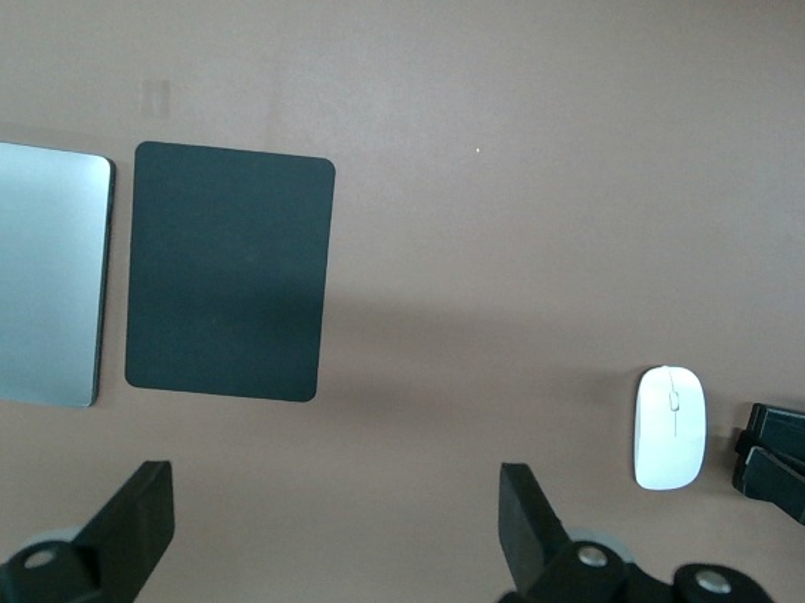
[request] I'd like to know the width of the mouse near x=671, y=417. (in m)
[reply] Roughly 0.062 metres.
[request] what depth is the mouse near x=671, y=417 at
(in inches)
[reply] About 18.4 inches.
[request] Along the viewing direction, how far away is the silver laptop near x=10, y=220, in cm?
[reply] That's 43.9 centimetres.
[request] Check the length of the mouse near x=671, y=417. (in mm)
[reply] Looks like 110 millimetres.
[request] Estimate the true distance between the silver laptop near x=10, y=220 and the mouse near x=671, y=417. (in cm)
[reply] Straight line: 56.9 centimetres.
